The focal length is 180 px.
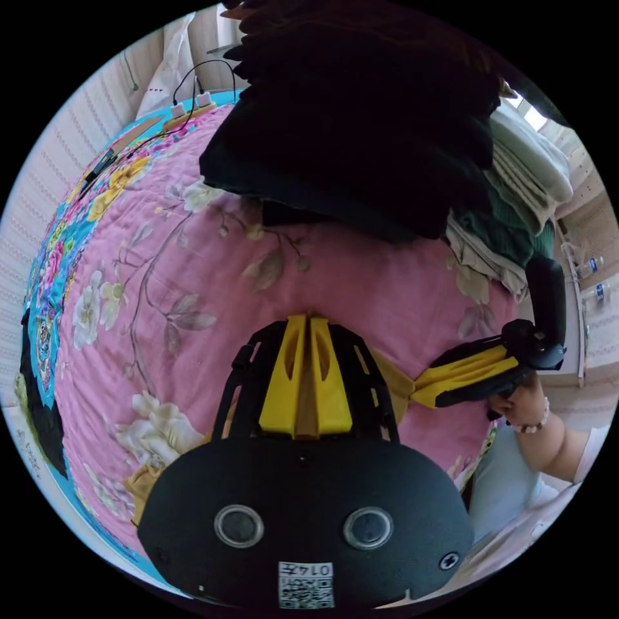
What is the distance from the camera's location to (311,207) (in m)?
0.183

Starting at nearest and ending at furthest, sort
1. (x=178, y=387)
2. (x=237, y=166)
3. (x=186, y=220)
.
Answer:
(x=237, y=166) → (x=178, y=387) → (x=186, y=220)

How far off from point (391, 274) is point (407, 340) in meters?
0.083

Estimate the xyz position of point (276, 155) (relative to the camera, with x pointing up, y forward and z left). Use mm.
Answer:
(143, 124, 33)

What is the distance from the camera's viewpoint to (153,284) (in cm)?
18.2

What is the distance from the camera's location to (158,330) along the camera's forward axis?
17.4 centimetres

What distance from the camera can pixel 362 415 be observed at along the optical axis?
0.207 feet

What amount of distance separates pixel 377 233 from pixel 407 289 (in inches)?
3.16

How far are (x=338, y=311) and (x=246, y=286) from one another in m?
0.108

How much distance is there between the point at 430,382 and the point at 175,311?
1.008 feet

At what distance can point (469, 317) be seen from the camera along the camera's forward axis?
213 millimetres

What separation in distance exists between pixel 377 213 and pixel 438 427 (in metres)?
0.272

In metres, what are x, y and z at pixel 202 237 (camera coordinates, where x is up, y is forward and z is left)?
(0.103, 0.203, 0.149)

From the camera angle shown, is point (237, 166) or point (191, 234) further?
point (191, 234)

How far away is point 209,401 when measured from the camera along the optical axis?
0.552 ft

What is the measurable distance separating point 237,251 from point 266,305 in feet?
0.266

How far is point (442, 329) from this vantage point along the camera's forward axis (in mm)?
204

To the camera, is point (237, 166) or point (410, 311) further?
point (410, 311)

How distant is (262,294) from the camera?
0.197 metres

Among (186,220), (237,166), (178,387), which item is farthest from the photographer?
(186,220)

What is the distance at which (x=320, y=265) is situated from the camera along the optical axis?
20.8 centimetres

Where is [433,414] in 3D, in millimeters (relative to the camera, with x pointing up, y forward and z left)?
(-127, 180, -154)
